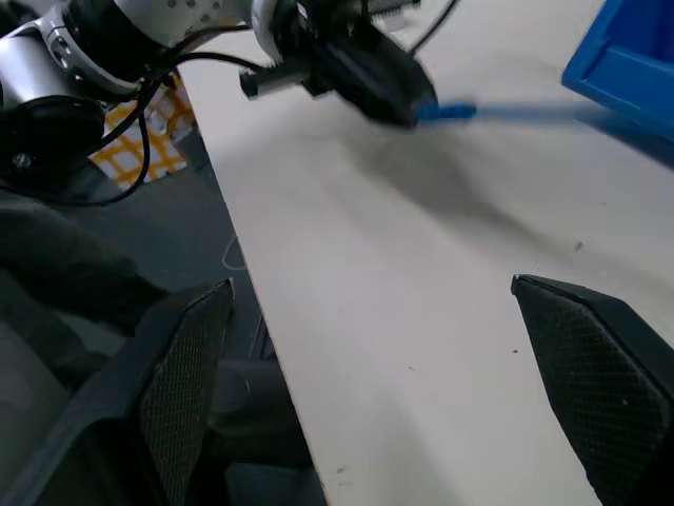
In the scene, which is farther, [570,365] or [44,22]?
[44,22]

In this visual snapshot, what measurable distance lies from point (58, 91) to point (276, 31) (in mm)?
147

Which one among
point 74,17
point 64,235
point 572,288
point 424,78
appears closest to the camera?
point 572,288

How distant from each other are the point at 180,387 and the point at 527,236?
204 mm

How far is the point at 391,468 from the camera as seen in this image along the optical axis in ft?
0.59

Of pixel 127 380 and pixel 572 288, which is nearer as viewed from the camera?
pixel 127 380

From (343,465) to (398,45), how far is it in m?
0.20

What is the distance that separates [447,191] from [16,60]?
0.929ft

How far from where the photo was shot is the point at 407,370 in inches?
7.99

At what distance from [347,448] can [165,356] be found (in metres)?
0.15

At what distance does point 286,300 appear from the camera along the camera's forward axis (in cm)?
25.9

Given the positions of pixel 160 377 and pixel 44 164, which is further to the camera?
pixel 44 164

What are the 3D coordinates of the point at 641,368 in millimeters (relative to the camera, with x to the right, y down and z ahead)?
(46, 17, 62)

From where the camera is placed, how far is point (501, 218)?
0.777ft

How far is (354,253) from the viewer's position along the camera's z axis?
0.859 feet

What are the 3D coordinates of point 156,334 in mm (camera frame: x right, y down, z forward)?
(-30, 13, 70)

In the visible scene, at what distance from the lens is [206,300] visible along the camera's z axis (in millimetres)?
87

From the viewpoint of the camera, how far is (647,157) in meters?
0.23

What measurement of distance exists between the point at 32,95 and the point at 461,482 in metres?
0.32

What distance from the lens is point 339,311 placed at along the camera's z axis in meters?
0.24

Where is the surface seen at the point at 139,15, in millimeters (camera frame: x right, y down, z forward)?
(-114, -141, 239)

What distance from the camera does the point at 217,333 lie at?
9.4cm

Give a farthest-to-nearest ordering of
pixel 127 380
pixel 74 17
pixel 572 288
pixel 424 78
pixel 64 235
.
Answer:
1. pixel 64 235
2. pixel 74 17
3. pixel 424 78
4. pixel 572 288
5. pixel 127 380
